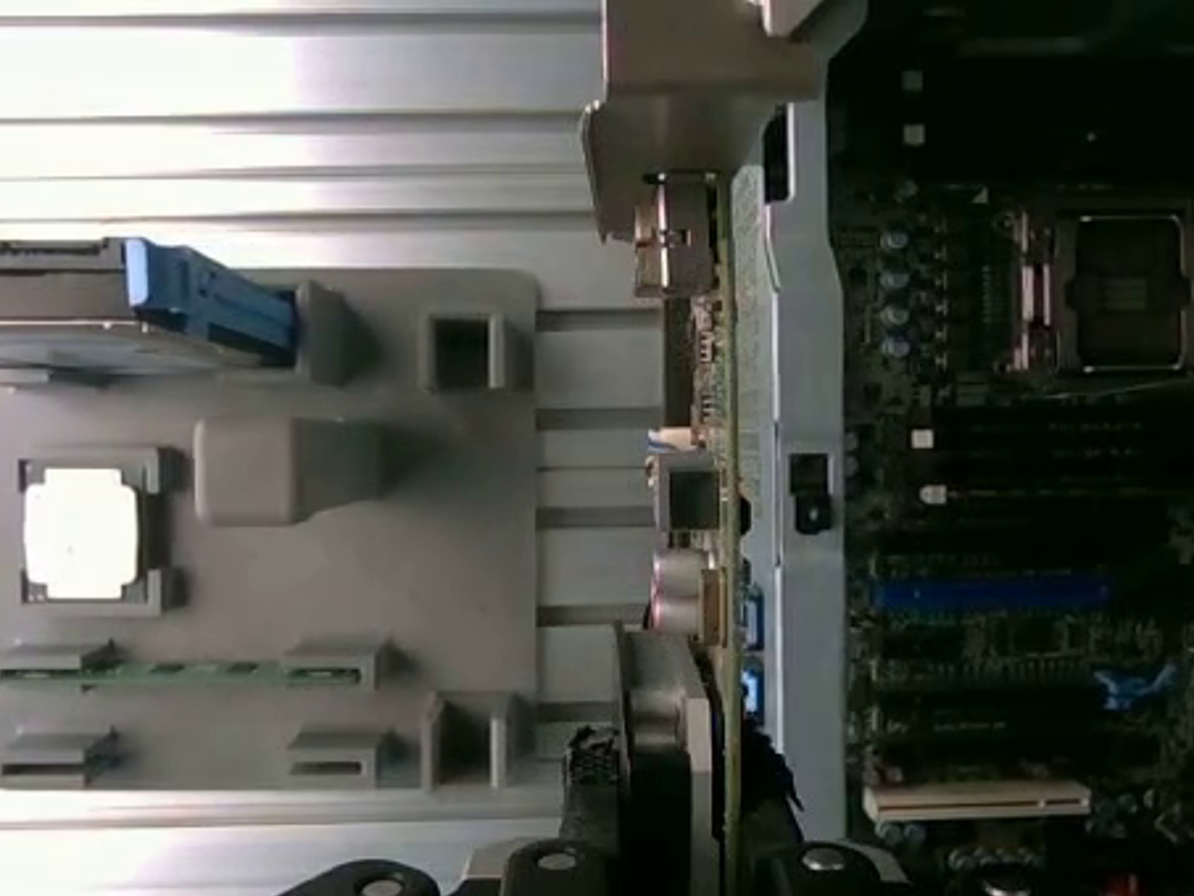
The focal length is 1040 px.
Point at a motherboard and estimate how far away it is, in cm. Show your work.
Pixel: (1158, 299)
Opposite edges: (1149, 61), (1149, 836)
Apparent size = 836 − 61 = 775 px
Actual size ≈ 30.6 cm
Depth = focal length × actual size ÷ apparent size = 1040 × 30.6 ÷ 775 = 41.1 cm
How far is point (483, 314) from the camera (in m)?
0.377
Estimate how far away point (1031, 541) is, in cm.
40.7
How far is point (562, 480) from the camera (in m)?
0.422
